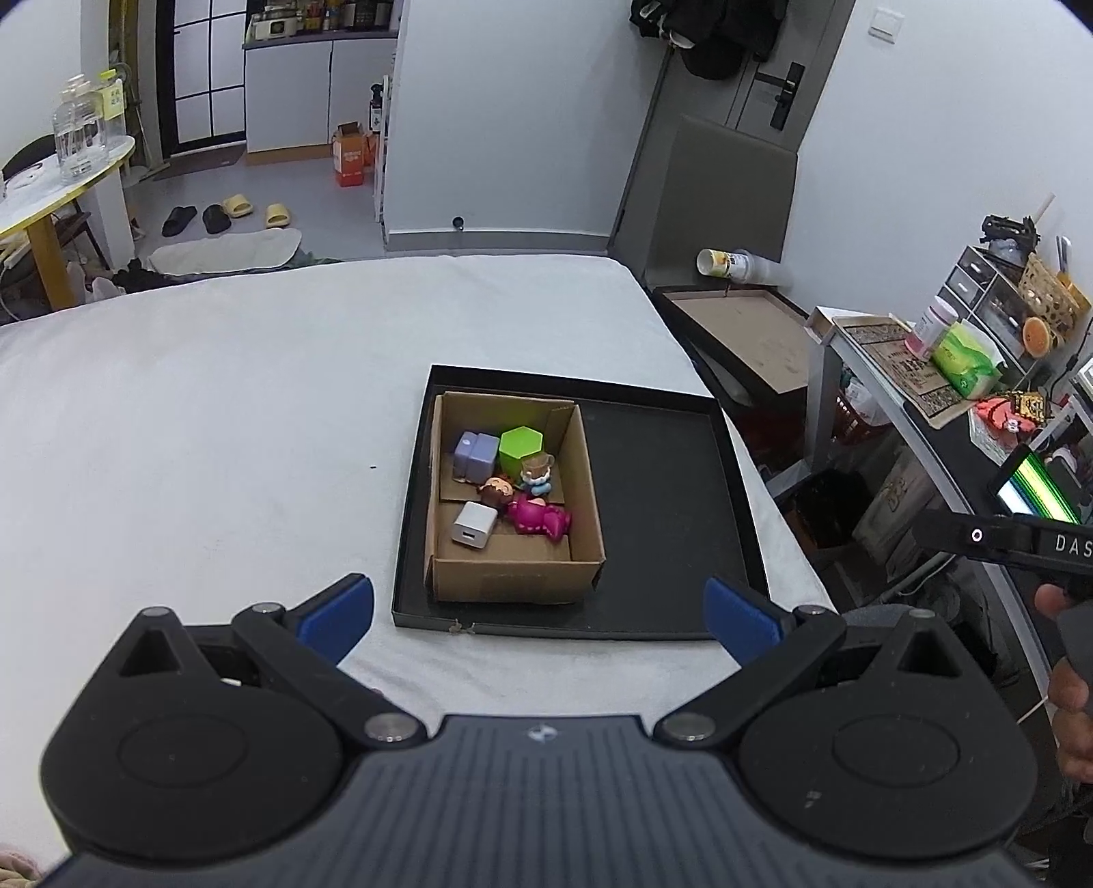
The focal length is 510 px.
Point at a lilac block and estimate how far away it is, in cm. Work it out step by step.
Pixel: (477, 455)
Edges: (470, 483), (478, 433)
Size in pixels = √((478 - 470)² + (483 - 433)²) = 51 px
Actual size ≈ 5.3 cm
Distance = focal length · actual size / size in pixels = 510 · 5.3 / 51 = 53.0 cm
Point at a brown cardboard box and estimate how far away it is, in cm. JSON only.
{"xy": [585, 478], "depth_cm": 48.2}
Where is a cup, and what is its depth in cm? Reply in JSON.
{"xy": [716, 262], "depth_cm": 98.5}
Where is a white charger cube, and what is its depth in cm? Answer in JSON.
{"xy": [469, 530], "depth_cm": 47.6}
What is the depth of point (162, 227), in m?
1.621
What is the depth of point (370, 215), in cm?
185.1
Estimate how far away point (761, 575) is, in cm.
52.1
